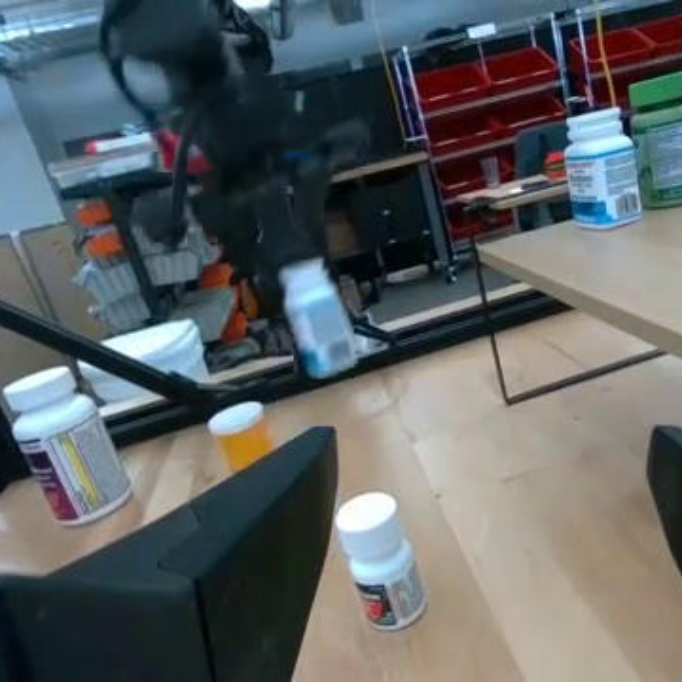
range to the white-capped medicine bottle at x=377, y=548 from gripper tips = 22.2 centimetres
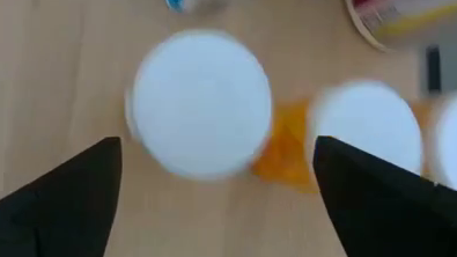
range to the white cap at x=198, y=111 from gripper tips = 1.6 centimetres
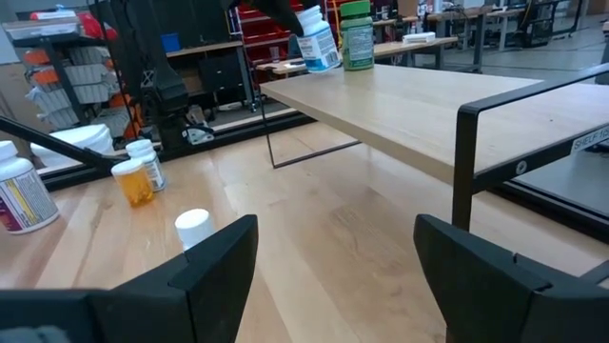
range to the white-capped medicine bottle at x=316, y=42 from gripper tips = 37.7 centimetres
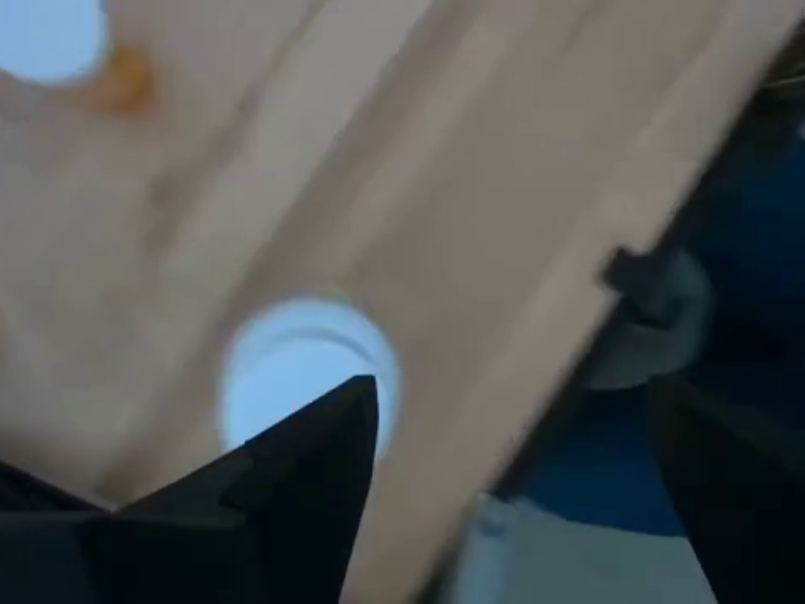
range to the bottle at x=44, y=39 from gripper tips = 20.9 centimetres
